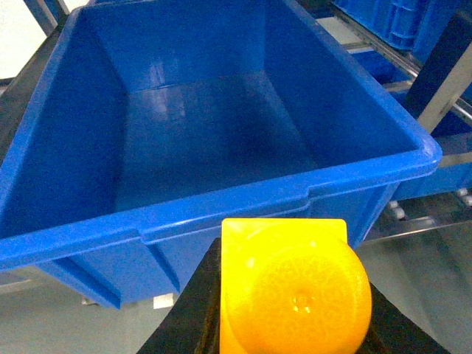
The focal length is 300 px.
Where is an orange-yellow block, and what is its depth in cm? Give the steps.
Pixel: (296, 287)
Edge pixels: (221, 286), (369, 286)
Size in pixels = 369 - 221 = 148 px
True size ≈ 3.2 cm
Distance from the camera = focal length · true size / size in pixels = 300 · 3.2 / 148 = 6.5 cm
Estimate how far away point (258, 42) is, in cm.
60.3
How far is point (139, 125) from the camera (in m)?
0.556
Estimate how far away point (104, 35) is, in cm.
54.1
